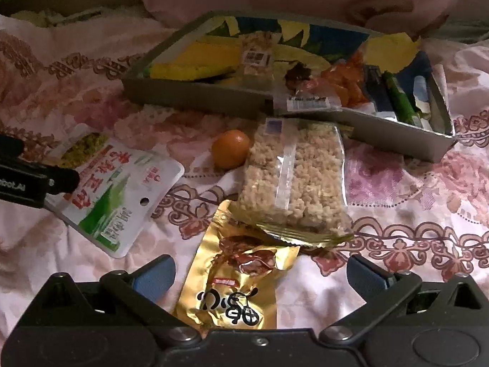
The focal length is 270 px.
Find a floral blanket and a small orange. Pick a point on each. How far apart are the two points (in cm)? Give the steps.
Floral blanket: at (466, 213), depth ≈ 18.5 cm
Small orange: at (229, 150), depth ≈ 20.7 cm
Offset across the image ≈ 21.3 cm
Depth offset = 20.7 − 18.5 = 2.2 cm
Distance = √(offset across the image² + depth offset²) = √(21.3² + 2.2²) = 21.4 cm
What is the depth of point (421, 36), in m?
0.432
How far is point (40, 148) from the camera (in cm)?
22.4
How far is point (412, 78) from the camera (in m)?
0.287
